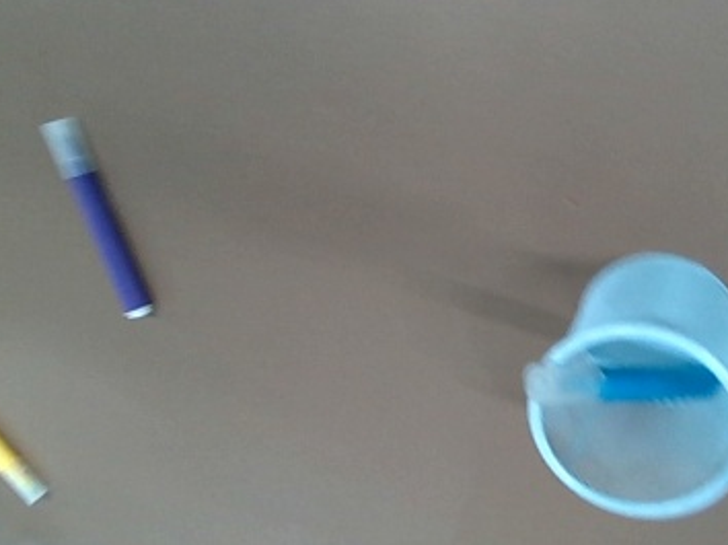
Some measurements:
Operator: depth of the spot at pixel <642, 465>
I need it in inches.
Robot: The spot at pixel <642, 465> sits about 14.0 inches away.
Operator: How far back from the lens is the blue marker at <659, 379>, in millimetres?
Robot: Maybe 352 millimetres.
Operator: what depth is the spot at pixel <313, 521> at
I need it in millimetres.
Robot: It's about 549 millimetres away.
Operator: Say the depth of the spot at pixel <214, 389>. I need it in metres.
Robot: Roughly 0.545 metres.
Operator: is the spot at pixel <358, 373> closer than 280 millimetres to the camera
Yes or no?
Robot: no
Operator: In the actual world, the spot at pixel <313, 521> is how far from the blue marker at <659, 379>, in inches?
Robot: It's about 11.3 inches.
